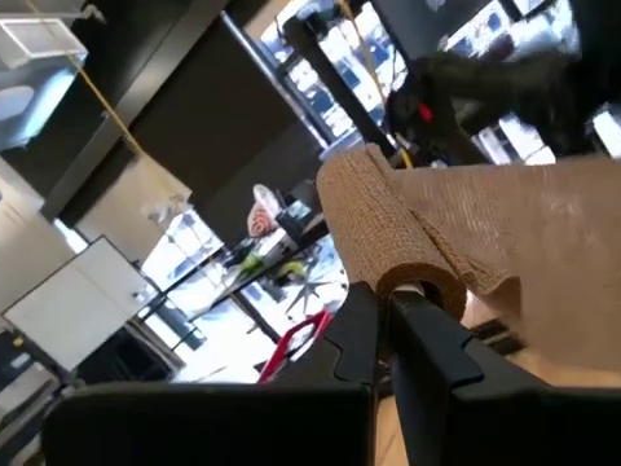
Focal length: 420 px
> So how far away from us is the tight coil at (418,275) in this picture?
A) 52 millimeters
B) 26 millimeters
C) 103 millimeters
C
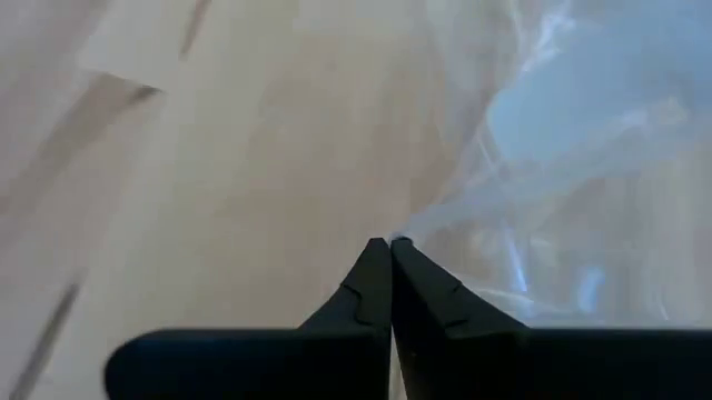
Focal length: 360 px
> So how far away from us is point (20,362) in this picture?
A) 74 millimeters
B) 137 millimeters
B
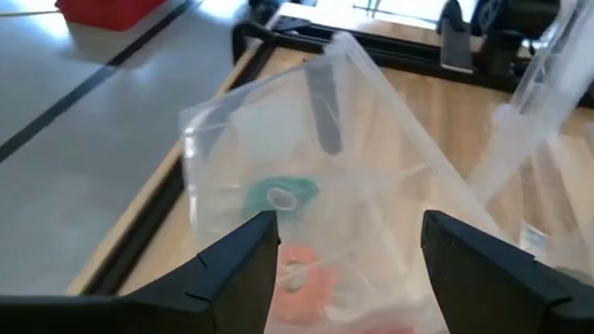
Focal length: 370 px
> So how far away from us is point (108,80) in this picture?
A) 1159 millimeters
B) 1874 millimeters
B
